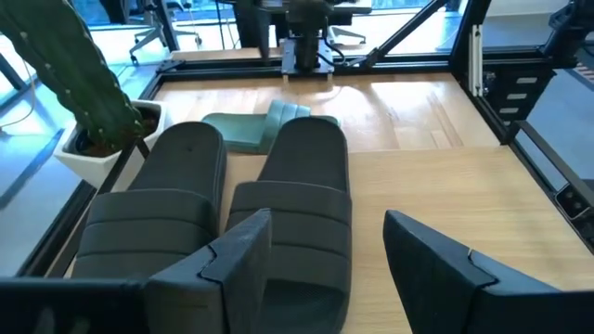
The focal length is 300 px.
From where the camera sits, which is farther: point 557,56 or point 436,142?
point 557,56

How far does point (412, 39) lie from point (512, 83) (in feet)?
0.90

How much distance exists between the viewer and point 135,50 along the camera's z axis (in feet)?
10.08

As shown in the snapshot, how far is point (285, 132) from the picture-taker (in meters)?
0.30

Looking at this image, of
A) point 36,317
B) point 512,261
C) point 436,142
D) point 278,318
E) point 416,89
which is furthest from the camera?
point 416,89

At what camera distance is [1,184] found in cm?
184.5

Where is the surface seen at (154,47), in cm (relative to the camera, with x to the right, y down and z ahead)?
(-155.3, -130.4, 318.9)

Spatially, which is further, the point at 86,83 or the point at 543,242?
the point at 86,83

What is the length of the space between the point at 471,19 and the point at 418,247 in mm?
738

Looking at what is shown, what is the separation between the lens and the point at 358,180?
0.30 meters

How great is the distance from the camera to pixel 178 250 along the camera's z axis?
199 millimetres

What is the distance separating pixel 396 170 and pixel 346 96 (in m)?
0.40

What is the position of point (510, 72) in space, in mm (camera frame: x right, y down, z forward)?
(509, -234, 719)

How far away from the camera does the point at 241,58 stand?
2.594ft

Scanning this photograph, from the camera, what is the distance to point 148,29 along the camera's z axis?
315.0 cm

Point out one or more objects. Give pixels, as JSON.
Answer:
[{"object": "black slides", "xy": [277, 213]}]

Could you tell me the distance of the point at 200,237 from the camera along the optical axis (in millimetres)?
210

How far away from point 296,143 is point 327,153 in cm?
3.3
